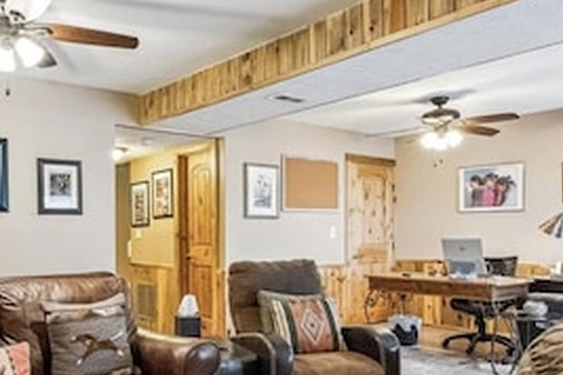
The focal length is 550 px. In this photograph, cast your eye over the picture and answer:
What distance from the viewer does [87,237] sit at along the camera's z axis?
4416 mm

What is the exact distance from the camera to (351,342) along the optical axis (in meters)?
3.38

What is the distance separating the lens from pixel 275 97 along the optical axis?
4124 mm

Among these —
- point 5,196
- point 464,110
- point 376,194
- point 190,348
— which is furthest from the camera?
point 376,194

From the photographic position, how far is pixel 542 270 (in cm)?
631

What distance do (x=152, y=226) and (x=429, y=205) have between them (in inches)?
137

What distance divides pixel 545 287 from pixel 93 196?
4.25 meters

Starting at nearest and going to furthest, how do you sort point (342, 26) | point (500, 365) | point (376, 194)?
1. point (342, 26)
2. point (500, 365)
3. point (376, 194)

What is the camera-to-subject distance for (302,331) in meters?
3.31

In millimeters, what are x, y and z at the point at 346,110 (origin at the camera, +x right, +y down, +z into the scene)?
(614, -751, 5773)

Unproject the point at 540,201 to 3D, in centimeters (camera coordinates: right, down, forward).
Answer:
(278, 19, 643)

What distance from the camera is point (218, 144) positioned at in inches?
222

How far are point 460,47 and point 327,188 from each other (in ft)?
11.6

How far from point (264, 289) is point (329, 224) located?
310 centimetres

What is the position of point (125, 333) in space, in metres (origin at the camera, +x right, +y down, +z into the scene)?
(-0.82, 0.77, 2.71)

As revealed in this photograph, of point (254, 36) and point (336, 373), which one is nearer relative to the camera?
point (336, 373)

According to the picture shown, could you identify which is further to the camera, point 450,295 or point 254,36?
point 450,295

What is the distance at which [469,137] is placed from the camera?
698 centimetres

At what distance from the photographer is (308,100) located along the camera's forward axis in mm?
4236

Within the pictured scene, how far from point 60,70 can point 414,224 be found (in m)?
4.91

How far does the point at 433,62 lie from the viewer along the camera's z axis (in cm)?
341

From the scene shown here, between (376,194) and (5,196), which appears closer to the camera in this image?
(5,196)

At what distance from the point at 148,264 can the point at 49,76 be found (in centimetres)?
298
